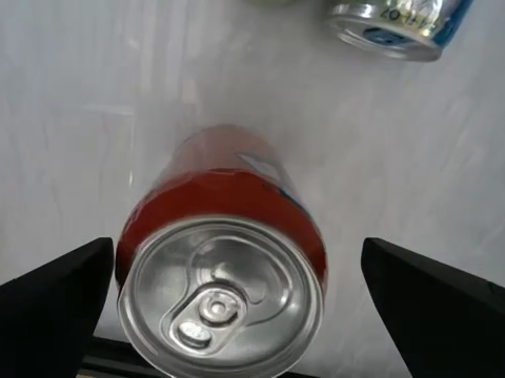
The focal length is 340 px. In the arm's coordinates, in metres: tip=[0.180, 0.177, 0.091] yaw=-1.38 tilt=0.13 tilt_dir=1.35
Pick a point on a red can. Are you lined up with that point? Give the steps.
Red can: at (222, 255)
Where the gripper would land: (234, 251)
Error right in the picture ≈ -0.003 m
Error up in the picture ≈ 0.008 m
Picture right, in the arm's axes = (cos(yaw), sin(yaw)) = (cos(-1.38), sin(-1.38)) = (0.190, -0.982)
Picture up, in the arm's axes = (-sin(yaw), cos(yaw)) = (0.982, 0.190)
Move = error right × picture right + error up × picture up = -0.003 × (0.190, -0.982) + 0.008 × (0.982, 0.190) = (0.007, 0.004) m
New position = tip + move = (0.180, 0.177) + (0.007, 0.004) = (0.187, 0.181) m
Length of the move = √(0.007² + 0.004²) = 0.008 m
Lined up (within 0.02 m)? 0.008 < 0.02, so yes
